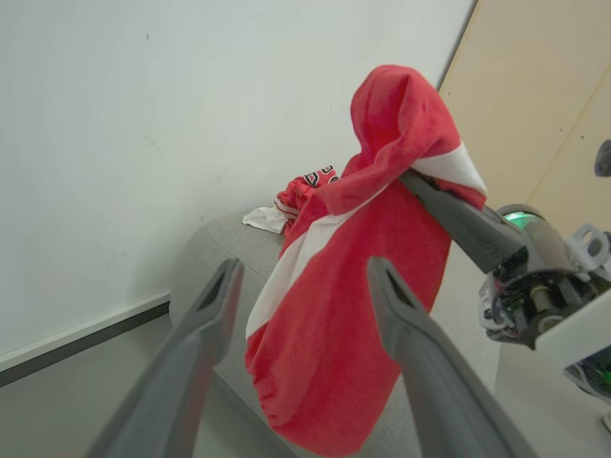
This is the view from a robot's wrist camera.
Which one is deeper in the image, the spot at pixel [572, 76] or the spot at pixel [26, 304]?
Answer:
The spot at pixel [572, 76].
Tell me how far into the scene the spot at pixel [67, 381] sits, measured from the camera.
Answer:
553 millimetres.
Which has the larger depth value, the spot at pixel [419, 31] or the spot at pixel [490, 66]?
Answer:
The spot at pixel [490, 66].
Camera distance of the spot at pixel [49, 89]?
Answer:
398 millimetres.
What's the z-distance of the spot at pixel [391, 249] from the camera?
Answer:
195 millimetres.
how far between the spot at pixel [490, 66] and the spot at pixel [49, 89]
Answer:
1603 millimetres.
